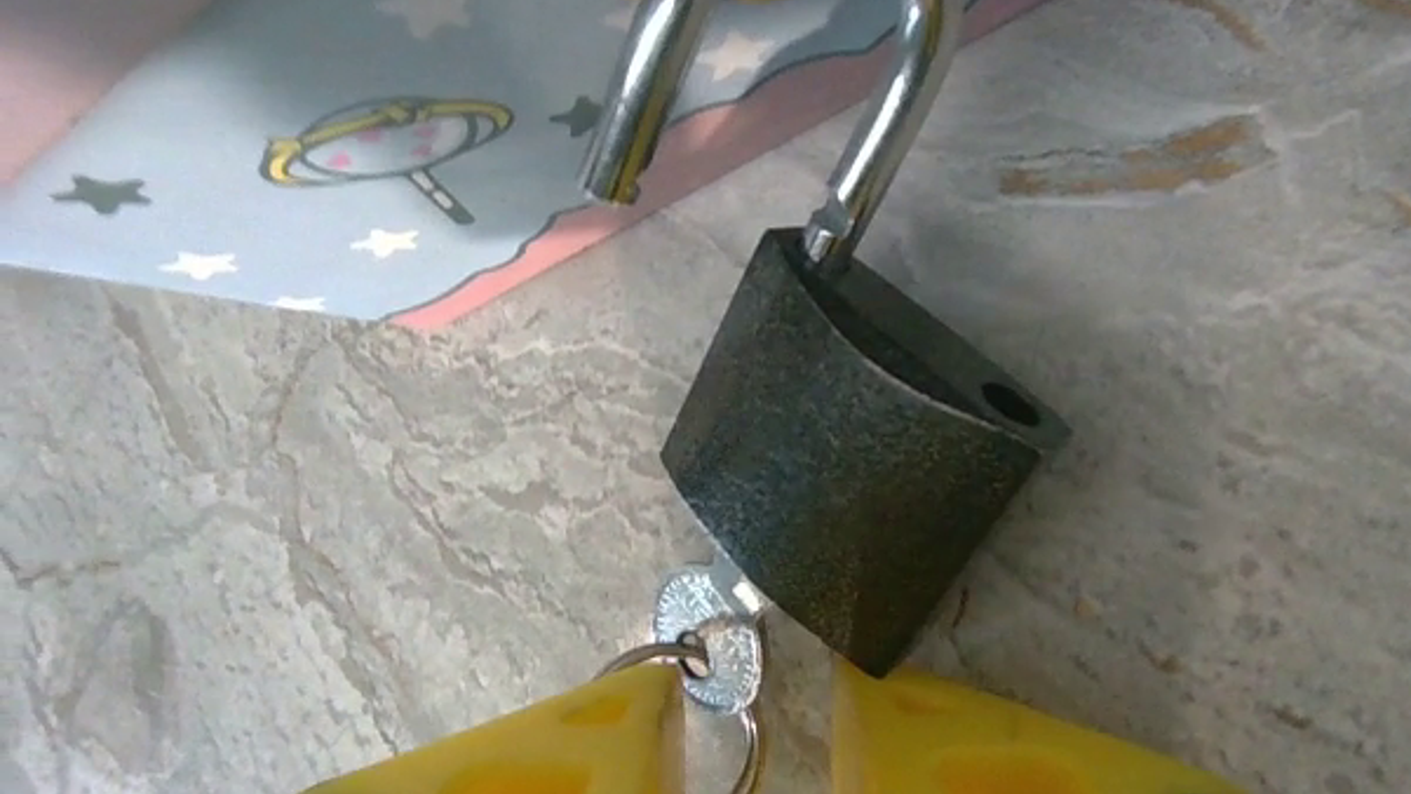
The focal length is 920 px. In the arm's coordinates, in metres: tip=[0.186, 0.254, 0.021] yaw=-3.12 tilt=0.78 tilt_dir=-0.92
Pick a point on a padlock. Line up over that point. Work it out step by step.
Padlock: pixel (858, 463)
Where the gripper would land: (795, 693)
Gap right in the picture ≈ 0.020 m
Gap up in the picture ≈ 0.024 m
Picture right, in the arm's axes = (cos(yaw), sin(yaw)) = (cos(-3.12), sin(-3.12)) = (-1.000, -0.022)
Picture up, in the arm's axes = (-sin(yaw), cos(yaw)) = (0.022, -1.000)
Move = gap right × picture right + gap up × picture up = 0.020 × (-1.000, -0.022) + 0.024 × (0.022, -1.000) = (-0.019, -0.024) m
Goal = tip + move = (0.186, 0.254) + (-0.019, -0.024) = (0.167, 0.230) m
Distance to move = √((-0.019)² + (-0.024)²) = 0.031 m
Lined up before moving (within 0.02 m)? 0.031 ≥ 0.02, so no
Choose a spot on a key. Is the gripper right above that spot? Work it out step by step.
Key: pixel (717, 649)
Where the gripper would land: (795, 693)
Gap right in the picture ≈ -0.008 m
Gap up in the picture ≈ 0.005 m
Picture right, in the arm's axes = (cos(yaw), sin(yaw)) = (cos(-3.12), sin(-3.12)) = (-1.000, -0.022)
Picture up, in the arm's axes = (-sin(yaw), cos(yaw)) = (0.022, -1.000)
Move = gap right × picture right + gap up × picture up = -0.008 × (-1.000, -0.022) + 0.005 × (0.022, -1.000) = (0.008, -0.005) m
Goal = tip + move = (0.186, 0.254) + (0.008, -0.005) = (0.194, 0.249) m
Distance to move = √(0.008² + (-0.005)²) = 0.009 m
Lined up (within 0.02 m)? 0.009 < 0.02, so yes
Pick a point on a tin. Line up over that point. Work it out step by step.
Tin: pixel (355, 123)
Where the gripper would land: (795, 693)
Gap right in the picture ≈ -0.020 m
Gap up in the picture ≈ 0.054 m
Picture right, in the arm's axes = (cos(yaw), sin(yaw)) = (cos(-3.12), sin(-3.12)) = (-1.000, -0.022)
Picture up, in the arm's axes = (-sin(yaw), cos(yaw)) = (0.022, -1.000)
Move = gap right × picture right + gap up × picture up = -0.020 × (-1.000, -0.022) + 0.054 × (0.022, -1.000) = (0.021, -0.054) m
Goal = tip + move = (0.186, 0.254) + (0.021, -0.054) = (0.207, 0.200) m
Distance to move = √(0.021² + (-0.054)²) = 0.058 m
Lined up before moving (within 0.02 m)? 0.058 ≥ 0.02, so no
